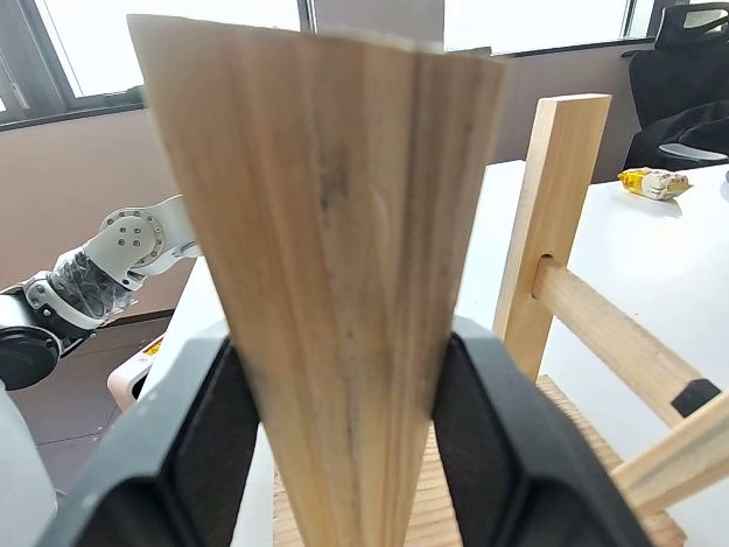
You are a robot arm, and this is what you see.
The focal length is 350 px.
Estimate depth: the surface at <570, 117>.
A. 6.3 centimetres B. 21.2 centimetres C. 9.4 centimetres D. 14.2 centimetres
B
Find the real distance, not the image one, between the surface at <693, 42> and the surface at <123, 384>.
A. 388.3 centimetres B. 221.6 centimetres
B
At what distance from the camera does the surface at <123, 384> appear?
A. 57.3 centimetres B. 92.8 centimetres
B
